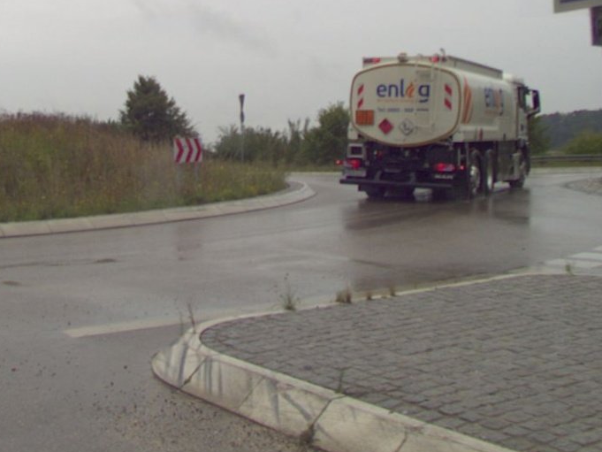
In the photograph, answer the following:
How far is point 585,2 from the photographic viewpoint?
6.31 meters

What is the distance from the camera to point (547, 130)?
637 centimetres

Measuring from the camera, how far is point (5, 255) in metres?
10.6

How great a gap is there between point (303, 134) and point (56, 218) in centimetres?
3881

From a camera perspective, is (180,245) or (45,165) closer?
(180,245)

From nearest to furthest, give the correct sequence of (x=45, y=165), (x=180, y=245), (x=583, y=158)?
(x=180, y=245) → (x=45, y=165) → (x=583, y=158)

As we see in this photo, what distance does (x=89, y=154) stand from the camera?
64.1 feet

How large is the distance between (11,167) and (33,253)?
6076 millimetres

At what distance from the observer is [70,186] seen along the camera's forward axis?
17.0m

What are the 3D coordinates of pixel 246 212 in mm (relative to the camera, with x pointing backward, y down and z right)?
(-16715, -252, -1077)

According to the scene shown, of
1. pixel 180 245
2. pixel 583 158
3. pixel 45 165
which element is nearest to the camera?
pixel 180 245

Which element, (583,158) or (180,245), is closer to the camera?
(180,245)

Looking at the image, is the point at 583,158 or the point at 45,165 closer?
the point at 45,165

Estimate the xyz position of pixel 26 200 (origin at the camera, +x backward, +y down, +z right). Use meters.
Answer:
(-15.19, -0.41, -4.88)

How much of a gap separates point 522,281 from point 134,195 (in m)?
9.10

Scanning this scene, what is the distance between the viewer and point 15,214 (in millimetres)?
13989

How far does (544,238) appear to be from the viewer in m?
6.35

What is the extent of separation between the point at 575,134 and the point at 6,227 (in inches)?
2346

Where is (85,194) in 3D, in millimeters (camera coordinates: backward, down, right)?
(-16822, -587, -4206)

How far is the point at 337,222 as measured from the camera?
19048 mm

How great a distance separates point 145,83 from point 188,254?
4000 centimetres

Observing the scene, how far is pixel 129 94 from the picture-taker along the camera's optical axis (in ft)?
158

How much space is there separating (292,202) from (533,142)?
12.6 metres
